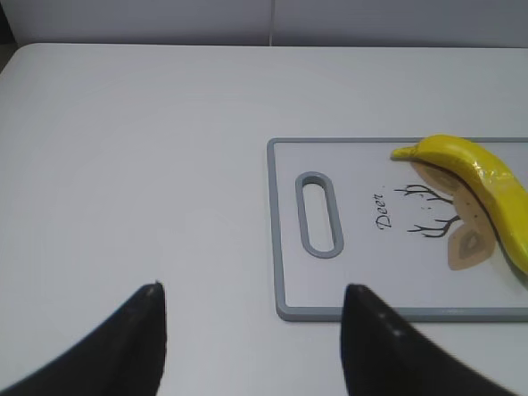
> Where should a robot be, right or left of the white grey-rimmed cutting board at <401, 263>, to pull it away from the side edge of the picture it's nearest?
left
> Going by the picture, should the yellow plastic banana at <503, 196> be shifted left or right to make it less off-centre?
left
